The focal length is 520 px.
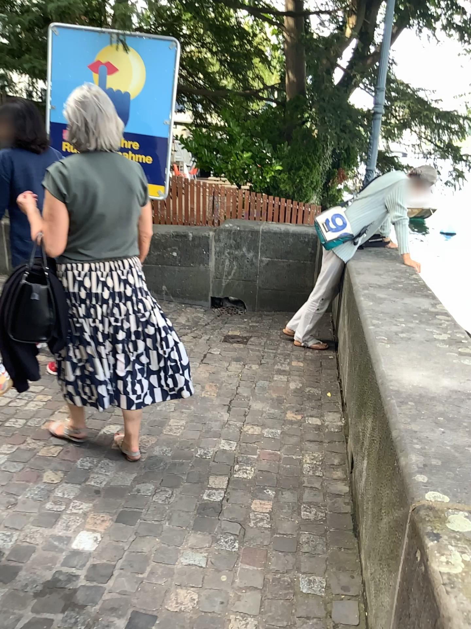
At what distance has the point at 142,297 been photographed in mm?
2348

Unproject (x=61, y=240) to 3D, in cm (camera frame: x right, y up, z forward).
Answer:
(-69, 27, 209)

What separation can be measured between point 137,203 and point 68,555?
4.54 feet

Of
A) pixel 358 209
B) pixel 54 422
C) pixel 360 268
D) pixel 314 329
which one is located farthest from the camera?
pixel 314 329

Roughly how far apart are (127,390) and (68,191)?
0.94 m

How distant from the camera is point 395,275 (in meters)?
3.30

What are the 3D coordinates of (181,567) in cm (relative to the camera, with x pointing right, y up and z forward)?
(-19, -92, 186)

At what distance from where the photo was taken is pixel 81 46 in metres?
4.18

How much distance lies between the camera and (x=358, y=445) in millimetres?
2320

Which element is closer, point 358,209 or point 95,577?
point 95,577

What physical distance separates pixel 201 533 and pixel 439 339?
126 cm

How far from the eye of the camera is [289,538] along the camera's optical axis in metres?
2.03

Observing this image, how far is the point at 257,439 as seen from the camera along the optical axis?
108 inches

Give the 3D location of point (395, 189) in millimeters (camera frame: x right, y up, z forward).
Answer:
(1107, 815, 3609)

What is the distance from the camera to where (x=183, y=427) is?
2.83 meters

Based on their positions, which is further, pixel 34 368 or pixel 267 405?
pixel 267 405

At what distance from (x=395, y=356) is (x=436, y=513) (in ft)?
3.06

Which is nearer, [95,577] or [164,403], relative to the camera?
[95,577]

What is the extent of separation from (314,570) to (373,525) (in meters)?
0.28

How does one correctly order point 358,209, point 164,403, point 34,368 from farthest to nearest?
point 358,209
point 164,403
point 34,368

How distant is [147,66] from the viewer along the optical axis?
4.20 meters

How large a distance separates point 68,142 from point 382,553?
1.95 m

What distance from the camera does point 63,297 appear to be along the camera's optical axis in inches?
84.2
